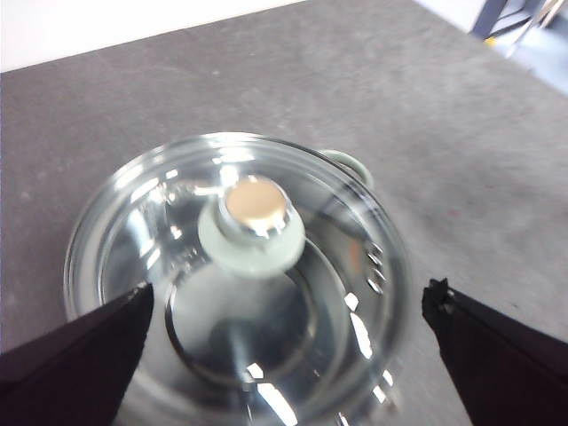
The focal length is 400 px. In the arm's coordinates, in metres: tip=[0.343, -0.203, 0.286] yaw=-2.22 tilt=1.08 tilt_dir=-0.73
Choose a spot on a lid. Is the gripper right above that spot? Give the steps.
Lid: at (271, 256)
Where the gripper would land: below the image
Gap right in the image ≈ 0.002 m
Gap up in the image ≈ 0.085 m
Image right, in the arm's axes = (cos(yaw), sin(yaw)) = (cos(-2.22), sin(-2.22)) = (-0.605, -0.797)
Image up, in the arm's axes = (-sin(yaw), cos(yaw)) = (0.797, -0.605)
Move = gap right * image right + gap up * image up = 0.002 * (-0.605, -0.797) + 0.085 * (0.797, -0.605) = (0.067, -0.053) m
New position = tip + move = (0.343, -0.203) + (0.067, -0.053) = (0.410, -0.256) m
Length of the move = sqrt(0.067^2 + (-0.053)^2) = 0.085 m
Lined up (within 0.02 m)? 0.085 >= 0.02, so no
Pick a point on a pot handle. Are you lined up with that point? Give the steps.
Pot handle: at (346, 160)
Where the gripper would land: below the image
Gap right in the image ≈ 0.079 m
Gap up in the image ≈ 0.240 m
Image right, in the arm's axes = (cos(yaw), sin(yaw)) = (cos(-2.22), sin(-2.22)) = (-0.605, -0.797)
Image up, in the arm's axes = (-sin(yaw), cos(yaw)) = (0.797, -0.605)
Move = gap right * image right + gap up * image up = 0.079 * (-0.605, -0.797) + 0.240 * (0.797, -0.605) = (0.143, -0.208) m
New position = tip + move = (0.343, -0.203) + (0.143, -0.208) = (0.486, -0.411) m
Length of the move = sqrt(0.143^2 + (-0.208)^2) = 0.252 m
Lined up (within 0.02 m)? 0.252 >= 0.02, so no
